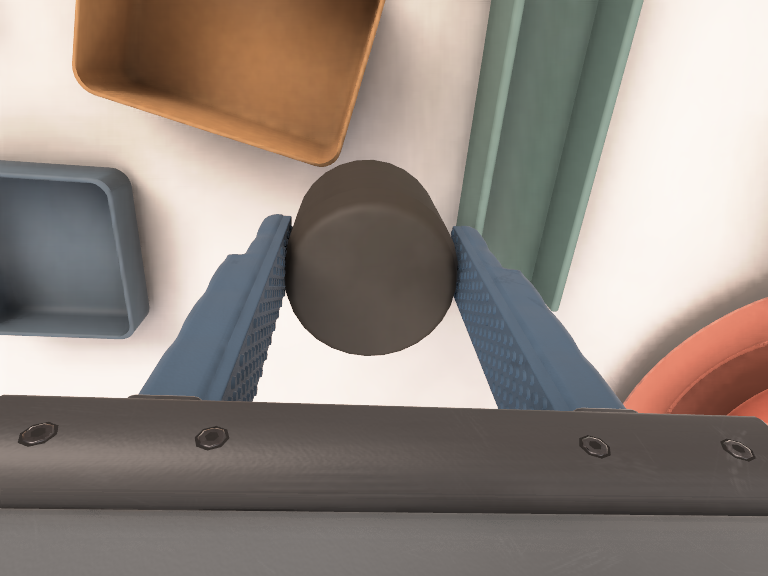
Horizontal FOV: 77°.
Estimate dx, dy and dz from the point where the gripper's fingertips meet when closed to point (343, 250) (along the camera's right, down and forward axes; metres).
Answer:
(-0.009, 0.004, -0.034)

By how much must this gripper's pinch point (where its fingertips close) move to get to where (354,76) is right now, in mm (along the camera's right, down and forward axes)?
(-11, -97, 52)

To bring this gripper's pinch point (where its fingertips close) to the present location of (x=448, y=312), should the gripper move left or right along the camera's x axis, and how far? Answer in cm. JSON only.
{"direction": "right", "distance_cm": 5.1}

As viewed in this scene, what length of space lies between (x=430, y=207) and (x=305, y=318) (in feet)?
0.212

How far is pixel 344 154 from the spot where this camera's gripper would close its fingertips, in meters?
0.099

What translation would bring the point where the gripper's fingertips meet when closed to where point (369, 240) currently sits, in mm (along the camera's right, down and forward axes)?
(0, 1, -35)

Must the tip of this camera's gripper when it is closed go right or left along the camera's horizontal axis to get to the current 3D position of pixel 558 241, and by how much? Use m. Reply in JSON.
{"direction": "right", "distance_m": 0.108}

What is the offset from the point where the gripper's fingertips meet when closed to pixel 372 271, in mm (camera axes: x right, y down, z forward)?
(1, 12, -30)

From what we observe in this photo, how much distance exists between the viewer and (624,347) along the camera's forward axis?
358 millimetres

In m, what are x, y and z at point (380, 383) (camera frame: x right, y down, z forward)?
(-0.003, 0.072, 0.358)

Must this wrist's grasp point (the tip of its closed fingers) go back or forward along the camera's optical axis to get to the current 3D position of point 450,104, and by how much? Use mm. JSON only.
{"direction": "forward", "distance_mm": 67}

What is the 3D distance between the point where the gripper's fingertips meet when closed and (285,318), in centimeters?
14.2

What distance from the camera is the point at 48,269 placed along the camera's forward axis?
29.9 cm

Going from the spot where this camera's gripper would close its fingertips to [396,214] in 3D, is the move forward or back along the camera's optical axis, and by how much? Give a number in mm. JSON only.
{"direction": "back", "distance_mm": 39}

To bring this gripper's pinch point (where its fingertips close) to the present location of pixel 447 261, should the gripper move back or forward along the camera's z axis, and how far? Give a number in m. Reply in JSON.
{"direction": "back", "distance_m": 0.030}

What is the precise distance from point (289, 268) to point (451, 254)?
6.0 centimetres

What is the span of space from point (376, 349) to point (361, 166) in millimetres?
80

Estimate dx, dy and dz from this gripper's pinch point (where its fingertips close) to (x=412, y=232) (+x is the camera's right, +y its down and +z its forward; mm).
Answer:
(16, -2, -36)

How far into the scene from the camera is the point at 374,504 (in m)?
0.063

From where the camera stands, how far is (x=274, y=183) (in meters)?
0.288
